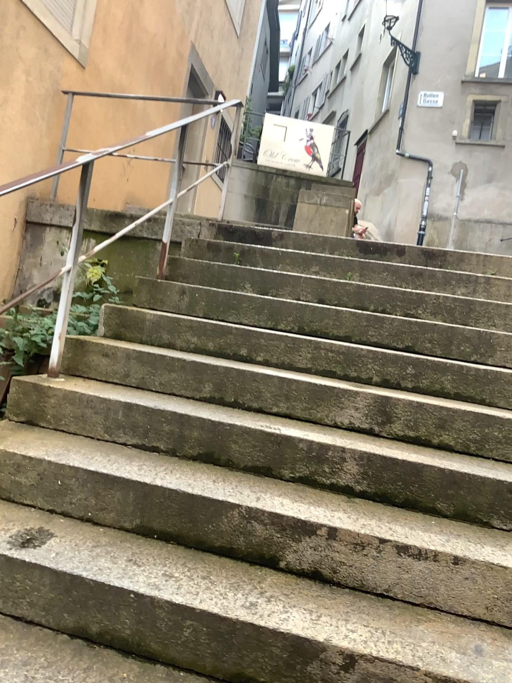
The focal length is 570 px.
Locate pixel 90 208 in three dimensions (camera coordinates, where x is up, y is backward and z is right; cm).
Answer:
(108, -490, -142)

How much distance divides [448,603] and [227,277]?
2175mm

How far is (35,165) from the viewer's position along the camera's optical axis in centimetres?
427

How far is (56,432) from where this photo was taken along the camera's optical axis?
7.04 ft

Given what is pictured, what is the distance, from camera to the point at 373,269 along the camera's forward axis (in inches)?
136

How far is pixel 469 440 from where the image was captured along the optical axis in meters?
2.11

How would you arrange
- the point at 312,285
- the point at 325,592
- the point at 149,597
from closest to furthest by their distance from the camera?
1. the point at 149,597
2. the point at 325,592
3. the point at 312,285

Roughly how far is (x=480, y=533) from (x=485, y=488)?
0.19 metres

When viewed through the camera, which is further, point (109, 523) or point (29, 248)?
point (29, 248)

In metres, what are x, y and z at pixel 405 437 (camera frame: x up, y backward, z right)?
(-0.39, -2.16, 0.57)

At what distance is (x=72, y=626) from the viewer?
1.45m

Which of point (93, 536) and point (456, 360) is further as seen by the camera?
point (456, 360)

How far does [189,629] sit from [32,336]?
1.95 m

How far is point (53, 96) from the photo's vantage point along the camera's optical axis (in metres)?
4.42

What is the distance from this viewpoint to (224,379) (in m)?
2.38

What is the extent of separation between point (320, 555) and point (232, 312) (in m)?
1.57

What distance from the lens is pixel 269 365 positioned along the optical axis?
260 centimetres

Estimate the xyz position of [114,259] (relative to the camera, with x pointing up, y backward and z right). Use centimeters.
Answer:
(49, -372, -92)

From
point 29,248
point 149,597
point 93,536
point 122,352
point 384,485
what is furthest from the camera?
point 29,248

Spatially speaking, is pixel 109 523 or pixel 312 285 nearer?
pixel 109 523

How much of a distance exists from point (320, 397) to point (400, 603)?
2.89 ft

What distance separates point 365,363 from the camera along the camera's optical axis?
8.40 ft

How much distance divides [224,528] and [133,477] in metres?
0.32
